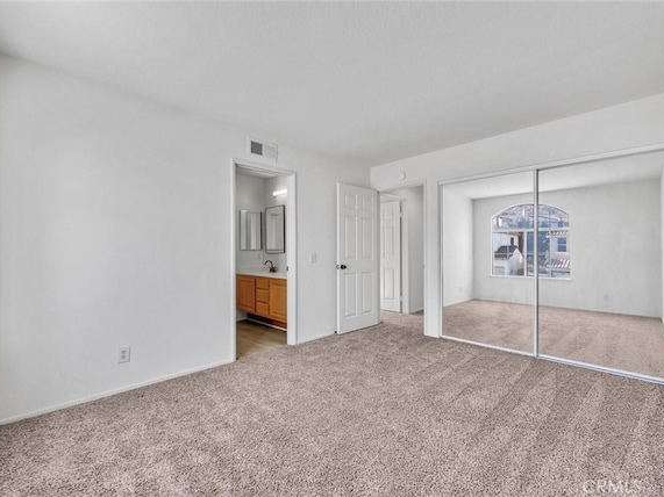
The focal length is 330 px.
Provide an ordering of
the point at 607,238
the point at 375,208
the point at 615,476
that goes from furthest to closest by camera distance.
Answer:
1. the point at 375,208
2. the point at 607,238
3. the point at 615,476

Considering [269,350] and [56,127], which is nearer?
[56,127]

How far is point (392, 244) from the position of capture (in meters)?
5.92

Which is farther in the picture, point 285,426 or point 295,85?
point 295,85

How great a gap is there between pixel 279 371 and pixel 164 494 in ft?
5.24

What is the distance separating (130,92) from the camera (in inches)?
108

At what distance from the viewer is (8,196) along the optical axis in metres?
2.28

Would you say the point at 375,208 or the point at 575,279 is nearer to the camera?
the point at 575,279

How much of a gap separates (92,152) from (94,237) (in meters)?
0.65

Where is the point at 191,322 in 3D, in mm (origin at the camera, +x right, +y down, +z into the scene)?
(-1301, 686, 3137)

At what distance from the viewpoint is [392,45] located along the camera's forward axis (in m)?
2.08

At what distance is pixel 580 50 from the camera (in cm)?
210

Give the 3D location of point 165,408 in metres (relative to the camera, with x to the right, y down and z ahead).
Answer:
(-1.20, 1.16, 2.45)

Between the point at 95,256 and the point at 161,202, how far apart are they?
650mm

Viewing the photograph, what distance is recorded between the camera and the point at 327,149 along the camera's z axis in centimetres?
420

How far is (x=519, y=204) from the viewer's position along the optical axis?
3.65 m

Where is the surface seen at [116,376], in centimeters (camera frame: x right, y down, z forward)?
(-171, 102, 271)

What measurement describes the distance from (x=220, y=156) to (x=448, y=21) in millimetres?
2325

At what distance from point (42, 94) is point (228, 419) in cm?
260

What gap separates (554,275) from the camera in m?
3.36

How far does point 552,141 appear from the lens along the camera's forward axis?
129 inches

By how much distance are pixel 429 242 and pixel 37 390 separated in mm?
3956

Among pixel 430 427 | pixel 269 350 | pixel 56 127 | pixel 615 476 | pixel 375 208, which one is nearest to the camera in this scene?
pixel 615 476
